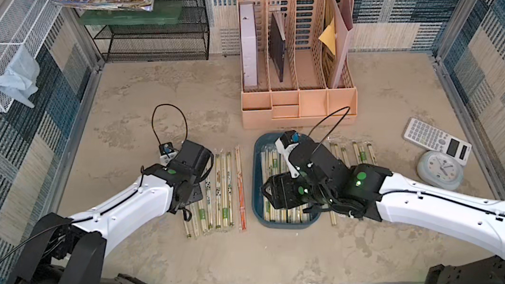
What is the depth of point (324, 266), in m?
0.817
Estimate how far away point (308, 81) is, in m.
1.149
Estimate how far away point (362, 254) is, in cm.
83.3
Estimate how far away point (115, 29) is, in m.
1.178
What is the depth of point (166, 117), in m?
1.084
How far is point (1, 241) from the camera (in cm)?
80.8
